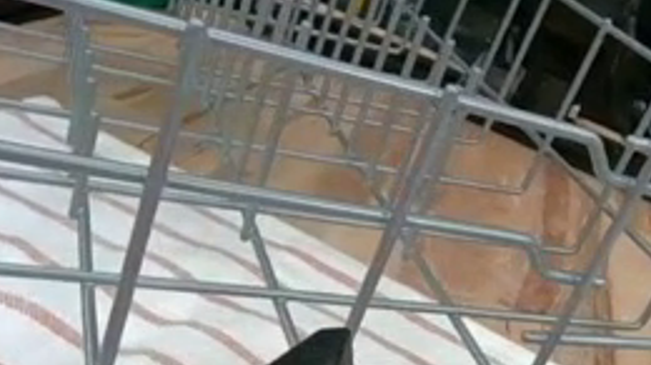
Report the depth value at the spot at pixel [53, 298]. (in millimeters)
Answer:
about 329 mm
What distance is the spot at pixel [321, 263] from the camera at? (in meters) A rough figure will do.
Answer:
about 0.41 m
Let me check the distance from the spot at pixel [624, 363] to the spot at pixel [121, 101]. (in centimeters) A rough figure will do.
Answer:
about 33 cm
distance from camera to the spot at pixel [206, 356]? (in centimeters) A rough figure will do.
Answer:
about 32 cm
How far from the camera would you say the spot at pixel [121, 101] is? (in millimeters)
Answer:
about 510 mm
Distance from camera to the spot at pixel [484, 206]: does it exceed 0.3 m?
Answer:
yes
